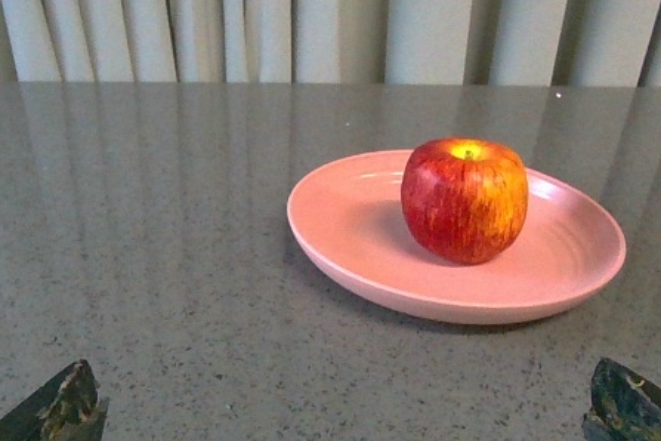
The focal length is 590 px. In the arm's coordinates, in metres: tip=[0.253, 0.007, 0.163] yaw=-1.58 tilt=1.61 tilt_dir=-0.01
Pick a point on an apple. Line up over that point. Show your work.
Apple: pixel (463, 191)
Where the gripper would land: below the image
Error right in the image ≈ 0.089 m
Error up in the image ≈ 0.208 m
Image right, in the arm's axes = (cos(yaw), sin(yaw)) = (cos(-1.58), sin(-1.58)) = (-0.009, -1.000)
Image up, in the arm's axes = (-sin(yaw), cos(yaw)) = (1.000, -0.009)
Move = error right × image right + error up × image up = 0.089 × (-0.009, -1.000) + 0.208 × (1.000, -0.009) = (0.207, -0.091) m
New position = tip + move = (0.253, 0.007) + (0.207, -0.091) = (0.460, -0.084) m
Distance to move = √(0.207² + (-0.091)²) = 0.226 m
Lined up to begin with (within 0.02 m)? 0.226 ≥ 0.02, so no
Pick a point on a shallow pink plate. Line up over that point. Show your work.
Shallow pink plate: pixel (345, 213)
Where the gripper would land: below the image
Error right in the image ≈ 0.036 m
Error up in the image ≈ 0.278 m
Image right, in the arm's axes = (cos(yaw), sin(yaw)) = (cos(-1.58), sin(-1.58)) = (-0.009, -1.000)
Image up, in the arm's axes = (-sin(yaw), cos(yaw)) = (1.000, -0.009)
Move = error right × image right + error up × image up = 0.036 × (-0.009, -1.000) + 0.278 × (1.000, -0.009) = (0.278, -0.039) m
New position = tip + move = (0.253, 0.007) + (0.278, -0.039) = (0.531, -0.032) m
Distance to move = √(0.278² + (-0.039)²) = 0.281 m
Lined up to begin with (within 0.02 m)? 0.281 ≥ 0.02, so no
